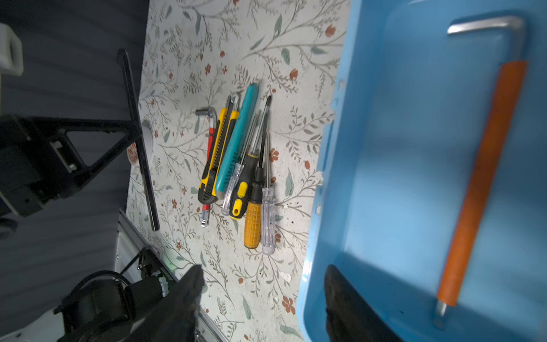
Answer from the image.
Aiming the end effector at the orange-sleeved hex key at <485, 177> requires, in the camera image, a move up.
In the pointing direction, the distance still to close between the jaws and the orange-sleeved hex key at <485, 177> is 5 centimetres.
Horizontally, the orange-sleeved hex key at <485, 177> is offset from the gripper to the right.
